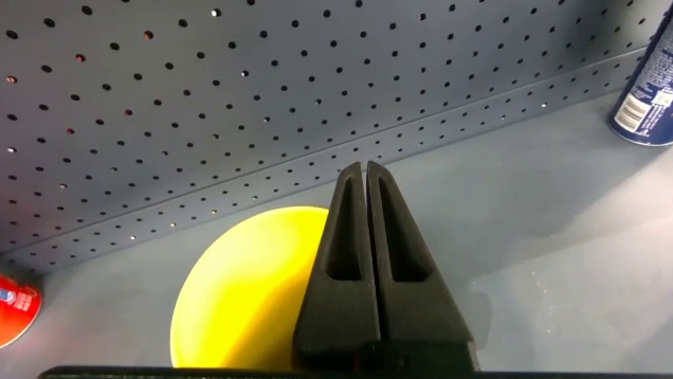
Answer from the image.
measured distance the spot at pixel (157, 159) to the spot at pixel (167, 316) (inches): 6.2
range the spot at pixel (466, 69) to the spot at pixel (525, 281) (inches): 8.3
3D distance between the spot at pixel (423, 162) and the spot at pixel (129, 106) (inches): 12.1
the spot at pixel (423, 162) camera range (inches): 16.1
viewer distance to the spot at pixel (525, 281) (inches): 11.9
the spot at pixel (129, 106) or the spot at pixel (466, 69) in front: spot at pixel (129, 106)
